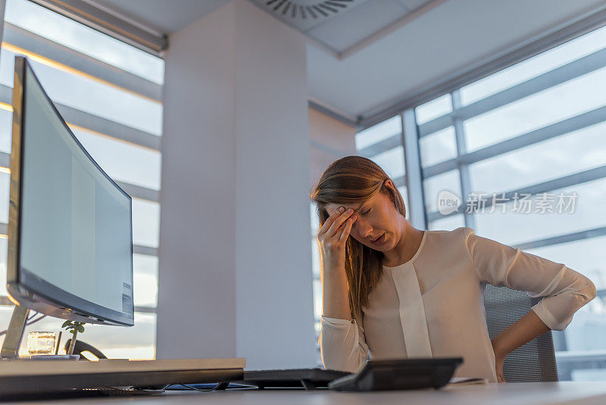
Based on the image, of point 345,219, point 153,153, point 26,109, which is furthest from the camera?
point 153,153

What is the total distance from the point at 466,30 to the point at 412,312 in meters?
2.43

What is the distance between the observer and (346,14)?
315cm

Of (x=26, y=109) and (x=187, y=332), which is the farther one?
(x=187, y=332)

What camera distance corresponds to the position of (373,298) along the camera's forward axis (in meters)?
1.50

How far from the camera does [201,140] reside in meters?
2.88

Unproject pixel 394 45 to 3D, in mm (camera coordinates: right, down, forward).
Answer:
(581, -996, 3426)

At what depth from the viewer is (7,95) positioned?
244cm

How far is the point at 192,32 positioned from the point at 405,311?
7.49ft

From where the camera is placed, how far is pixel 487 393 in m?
0.58

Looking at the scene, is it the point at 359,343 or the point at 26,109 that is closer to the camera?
the point at 26,109

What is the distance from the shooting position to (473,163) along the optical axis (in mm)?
3779

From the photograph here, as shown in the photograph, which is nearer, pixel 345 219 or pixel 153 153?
pixel 345 219

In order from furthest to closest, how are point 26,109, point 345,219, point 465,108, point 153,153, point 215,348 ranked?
point 465,108 > point 153,153 > point 215,348 > point 345,219 > point 26,109

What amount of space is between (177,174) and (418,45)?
1734 millimetres

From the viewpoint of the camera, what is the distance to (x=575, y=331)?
10.6ft

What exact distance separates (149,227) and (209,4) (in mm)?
1266

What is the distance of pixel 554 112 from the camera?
3426 mm

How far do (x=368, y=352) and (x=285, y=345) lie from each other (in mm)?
1269

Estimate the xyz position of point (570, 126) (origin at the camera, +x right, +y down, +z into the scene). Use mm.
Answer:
(1663, -473, 3342)

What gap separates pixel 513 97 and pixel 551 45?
1.26 feet

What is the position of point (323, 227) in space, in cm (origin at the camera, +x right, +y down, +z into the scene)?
(5, 7, 140)

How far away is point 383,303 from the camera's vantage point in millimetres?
1479
